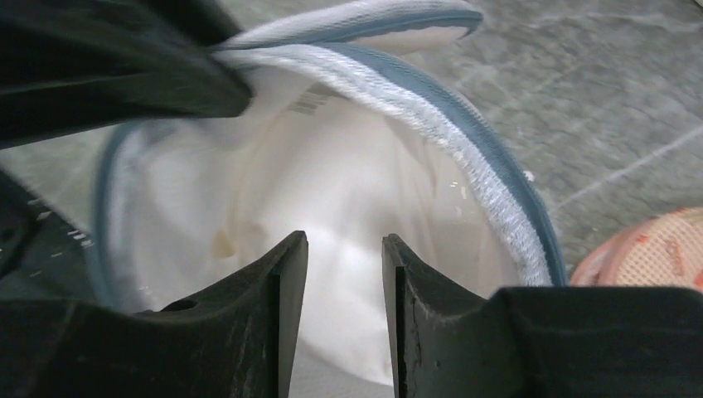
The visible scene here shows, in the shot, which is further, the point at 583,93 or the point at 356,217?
the point at 583,93

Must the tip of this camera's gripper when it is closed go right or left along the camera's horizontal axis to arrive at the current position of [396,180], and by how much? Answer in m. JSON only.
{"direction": "right", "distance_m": 0.026}

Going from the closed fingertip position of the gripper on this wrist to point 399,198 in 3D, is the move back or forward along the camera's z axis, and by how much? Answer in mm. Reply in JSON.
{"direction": "forward", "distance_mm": 44}

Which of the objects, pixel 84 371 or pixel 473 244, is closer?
pixel 84 371

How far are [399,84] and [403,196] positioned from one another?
0.359 ft

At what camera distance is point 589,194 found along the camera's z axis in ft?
0.763

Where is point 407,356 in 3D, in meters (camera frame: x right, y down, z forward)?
(0.011, 0.035, 0.080)

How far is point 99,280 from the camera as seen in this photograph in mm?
129

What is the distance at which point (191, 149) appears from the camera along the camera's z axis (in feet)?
0.457

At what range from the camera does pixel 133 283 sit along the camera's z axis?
0.135m

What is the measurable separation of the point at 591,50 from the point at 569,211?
0.104 meters

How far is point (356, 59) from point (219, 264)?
13.4 centimetres

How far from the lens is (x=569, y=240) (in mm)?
235

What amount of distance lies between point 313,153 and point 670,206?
0.753 ft

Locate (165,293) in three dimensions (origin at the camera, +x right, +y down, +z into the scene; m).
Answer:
(-0.080, 0.040, 0.147)

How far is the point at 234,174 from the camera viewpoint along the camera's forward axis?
17.8 cm

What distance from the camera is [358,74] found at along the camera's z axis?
87mm

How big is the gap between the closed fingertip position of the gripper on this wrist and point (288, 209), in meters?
0.060

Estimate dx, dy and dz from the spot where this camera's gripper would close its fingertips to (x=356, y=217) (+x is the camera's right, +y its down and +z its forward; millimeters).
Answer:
(5, -8, 47)

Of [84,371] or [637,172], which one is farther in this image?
[637,172]

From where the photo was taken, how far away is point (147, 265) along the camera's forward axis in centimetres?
13.9

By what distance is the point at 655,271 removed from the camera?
19.9 centimetres

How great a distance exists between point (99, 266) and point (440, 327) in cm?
13.1

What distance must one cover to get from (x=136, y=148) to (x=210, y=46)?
5.2cm

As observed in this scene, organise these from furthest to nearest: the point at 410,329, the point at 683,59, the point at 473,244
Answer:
the point at 683,59 → the point at 473,244 → the point at 410,329

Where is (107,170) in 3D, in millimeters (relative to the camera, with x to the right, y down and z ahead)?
(-85, -9, 120)

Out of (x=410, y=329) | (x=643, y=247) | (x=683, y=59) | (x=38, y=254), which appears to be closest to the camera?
(x=410, y=329)
